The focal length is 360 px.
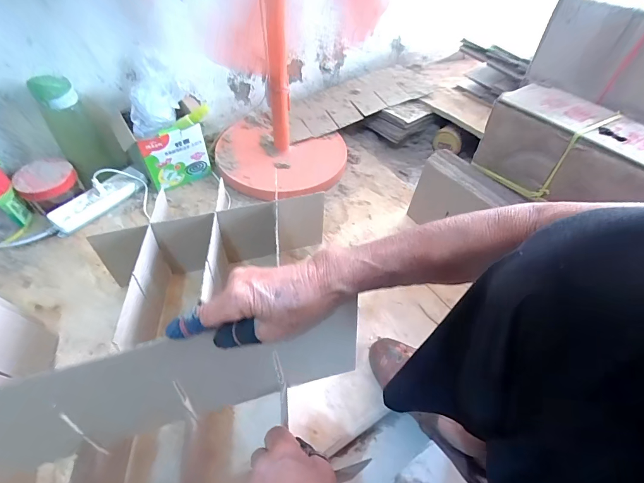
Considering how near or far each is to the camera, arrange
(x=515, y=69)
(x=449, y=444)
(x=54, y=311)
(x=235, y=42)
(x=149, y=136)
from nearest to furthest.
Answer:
(x=449, y=444) → (x=54, y=311) → (x=149, y=136) → (x=235, y=42) → (x=515, y=69)

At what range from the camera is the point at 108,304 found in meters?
0.61

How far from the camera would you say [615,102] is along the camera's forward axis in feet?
2.05

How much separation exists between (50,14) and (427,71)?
97.5cm

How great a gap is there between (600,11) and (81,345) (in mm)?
1014

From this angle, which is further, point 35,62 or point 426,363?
point 35,62

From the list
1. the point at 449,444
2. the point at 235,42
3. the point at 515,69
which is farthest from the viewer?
the point at 515,69

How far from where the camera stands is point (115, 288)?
63.1 centimetres

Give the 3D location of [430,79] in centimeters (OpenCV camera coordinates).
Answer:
(33.3, -49.5, 108.8)

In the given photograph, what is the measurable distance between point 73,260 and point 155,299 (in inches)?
9.05

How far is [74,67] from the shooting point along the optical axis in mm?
692

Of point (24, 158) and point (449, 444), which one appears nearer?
point (449, 444)

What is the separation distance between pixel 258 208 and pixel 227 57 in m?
0.46

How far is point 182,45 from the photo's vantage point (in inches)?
31.30

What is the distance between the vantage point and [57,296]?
0.61 meters

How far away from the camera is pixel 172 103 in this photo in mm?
729

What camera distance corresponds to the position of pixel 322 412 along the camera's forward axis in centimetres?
50.4

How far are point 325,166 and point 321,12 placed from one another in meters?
0.35

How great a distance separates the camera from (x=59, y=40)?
65.7 centimetres

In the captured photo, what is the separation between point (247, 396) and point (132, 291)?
0.23 meters

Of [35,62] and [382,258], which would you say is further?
[35,62]

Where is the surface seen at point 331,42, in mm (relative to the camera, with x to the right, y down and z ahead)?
(25, -522, 932)

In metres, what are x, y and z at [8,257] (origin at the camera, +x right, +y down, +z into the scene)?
(-0.586, 0.030, 0.665)
